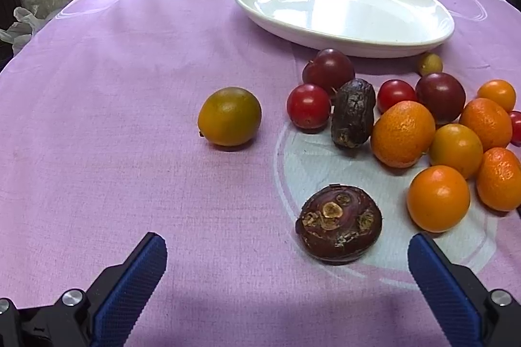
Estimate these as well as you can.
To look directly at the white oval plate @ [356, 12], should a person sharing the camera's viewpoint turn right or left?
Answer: Right
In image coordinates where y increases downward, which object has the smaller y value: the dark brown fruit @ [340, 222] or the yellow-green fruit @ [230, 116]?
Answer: The yellow-green fruit
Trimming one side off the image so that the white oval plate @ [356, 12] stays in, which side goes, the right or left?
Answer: Left
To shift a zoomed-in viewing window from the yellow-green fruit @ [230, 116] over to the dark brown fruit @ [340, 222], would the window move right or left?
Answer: Right
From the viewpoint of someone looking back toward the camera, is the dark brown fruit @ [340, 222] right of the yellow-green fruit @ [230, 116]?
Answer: No
